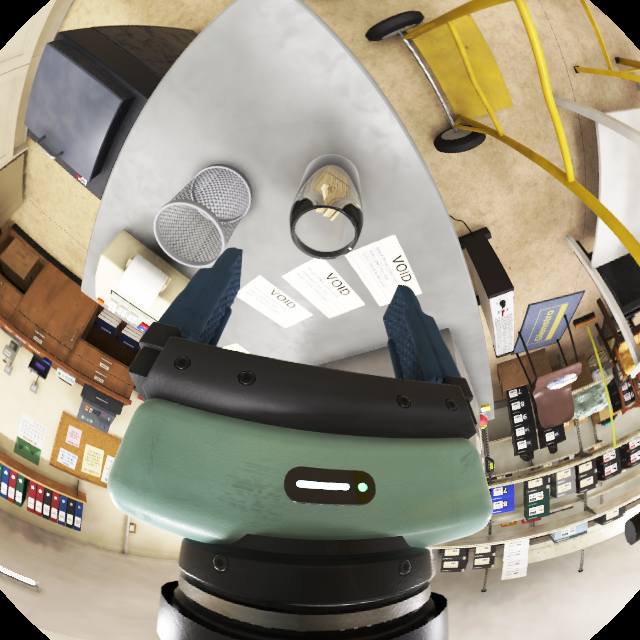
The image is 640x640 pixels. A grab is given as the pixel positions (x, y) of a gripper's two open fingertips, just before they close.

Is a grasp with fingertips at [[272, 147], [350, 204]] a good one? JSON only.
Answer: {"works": false, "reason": "finger_hits_object"}

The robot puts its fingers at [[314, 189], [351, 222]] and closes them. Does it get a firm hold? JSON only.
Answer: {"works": false, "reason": "too_narrow"}

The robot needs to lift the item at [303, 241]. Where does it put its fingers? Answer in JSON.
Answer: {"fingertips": [[280, 209], [374, 220]]}

